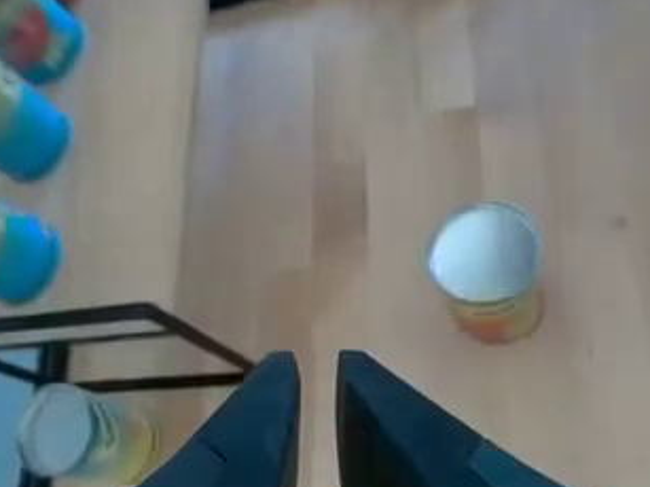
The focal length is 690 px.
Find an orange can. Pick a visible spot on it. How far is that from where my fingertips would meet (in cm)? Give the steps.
Where the fingertips would meet: at (312, 383), depth ≈ 11.0 cm
Orange can: at (485, 244), depth ≈ 41.9 cm
Ahead = object depth - fingertip depth = 41.9 - 11.0 = 30.9 cm
Right of the fingertips ≈ 13.5 cm
Down from the fingertips ≈ -3.0 cm
Total distance = √(ahead² + right² + down²) = √(30.9² + 13.5² + (-3.0)²) = 33.9 cm
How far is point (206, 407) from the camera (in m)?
0.567
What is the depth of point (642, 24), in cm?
53.0
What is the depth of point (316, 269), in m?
0.571
